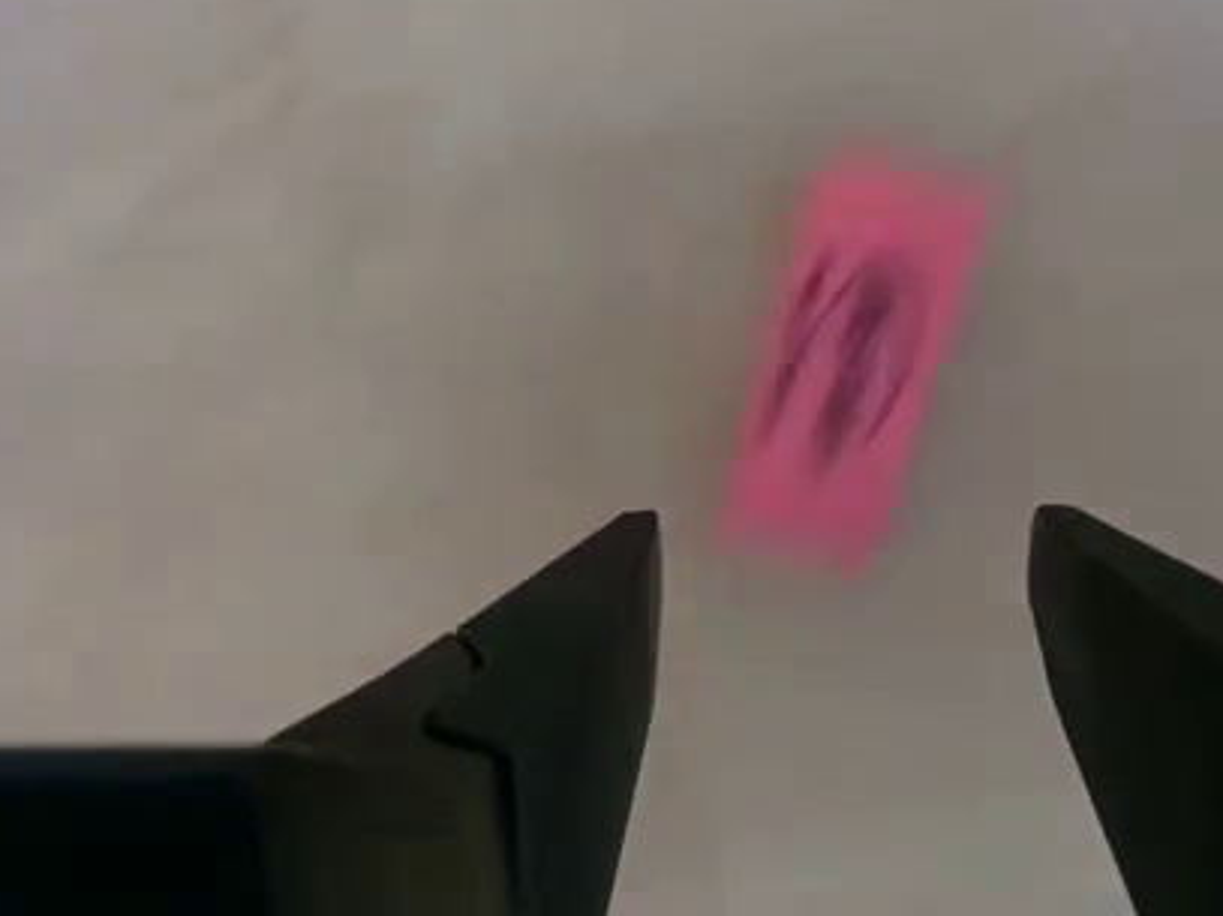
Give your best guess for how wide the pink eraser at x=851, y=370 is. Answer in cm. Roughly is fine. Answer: I'd estimate 2 cm.
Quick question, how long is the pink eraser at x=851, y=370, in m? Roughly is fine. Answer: Estimated 0.05 m.
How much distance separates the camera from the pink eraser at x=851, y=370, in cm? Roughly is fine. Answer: 13 cm or so.
